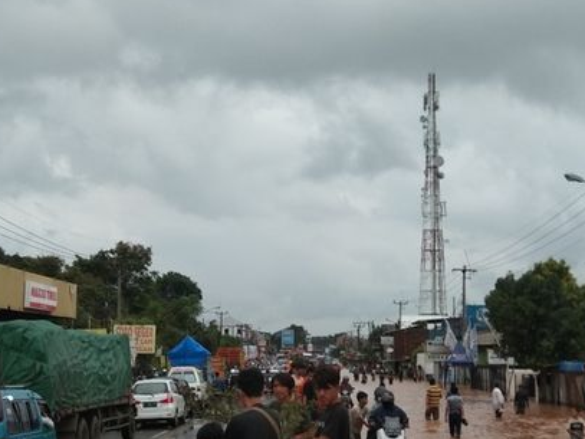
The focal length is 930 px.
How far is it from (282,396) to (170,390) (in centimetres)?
2256

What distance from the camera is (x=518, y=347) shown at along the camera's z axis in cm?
5100

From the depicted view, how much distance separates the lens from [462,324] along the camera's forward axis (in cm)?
7916

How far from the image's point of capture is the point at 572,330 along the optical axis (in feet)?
163

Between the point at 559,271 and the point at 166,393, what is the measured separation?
43.4m

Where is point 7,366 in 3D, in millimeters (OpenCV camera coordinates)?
(-5475, 2822, 17669)

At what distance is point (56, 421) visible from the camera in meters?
18.2

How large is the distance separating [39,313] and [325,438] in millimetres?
33861

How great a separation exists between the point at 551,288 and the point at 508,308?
2.68 meters

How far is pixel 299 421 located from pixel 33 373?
7.37m

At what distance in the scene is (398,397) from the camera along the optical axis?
53.8 metres

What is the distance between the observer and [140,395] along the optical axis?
96.8ft

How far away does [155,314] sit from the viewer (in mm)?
73698

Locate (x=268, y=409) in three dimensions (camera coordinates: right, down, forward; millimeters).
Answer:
(-184, 1429, 6907)

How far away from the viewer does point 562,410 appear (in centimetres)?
4185

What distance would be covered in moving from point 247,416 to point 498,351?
5368 centimetres

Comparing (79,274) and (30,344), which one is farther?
(79,274)

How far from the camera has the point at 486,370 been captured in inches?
2726

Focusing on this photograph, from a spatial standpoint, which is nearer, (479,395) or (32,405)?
(32,405)

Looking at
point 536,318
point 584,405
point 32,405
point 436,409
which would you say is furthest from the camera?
point 536,318

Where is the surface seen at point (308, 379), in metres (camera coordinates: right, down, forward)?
(0.26, 2.63, 15.14)

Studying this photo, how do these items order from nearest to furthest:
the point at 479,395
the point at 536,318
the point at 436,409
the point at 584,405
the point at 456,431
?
the point at 456,431, the point at 436,409, the point at 584,405, the point at 536,318, the point at 479,395

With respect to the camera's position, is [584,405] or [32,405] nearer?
[32,405]
